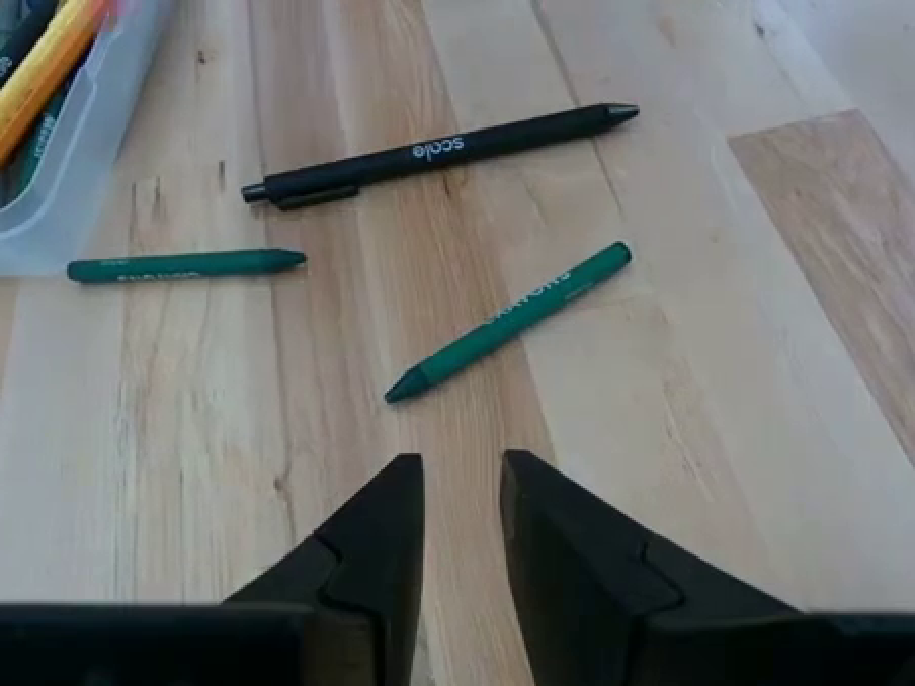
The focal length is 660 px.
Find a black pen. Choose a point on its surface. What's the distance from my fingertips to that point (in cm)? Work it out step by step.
Where the fingertips would meet: at (466, 485), depth ≈ 11.0 cm
Black pen: at (440, 154), depth ≈ 23.4 cm
Ahead = object depth - fingertip depth = 23.4 - 11.0 = 12.4 cm
Right of the fingertips ≈ 0.2 cm
Down from the fingertips ≈ -9.6 cm
Straight-line distance = sqrt(ahead^2 + right^2 + down^2) = sqrt(12.4^2 + 0.2^2 + (-9.6)^2) = 15.7 cm
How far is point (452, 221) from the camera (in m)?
0.23
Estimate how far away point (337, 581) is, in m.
0.06
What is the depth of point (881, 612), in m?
0.15
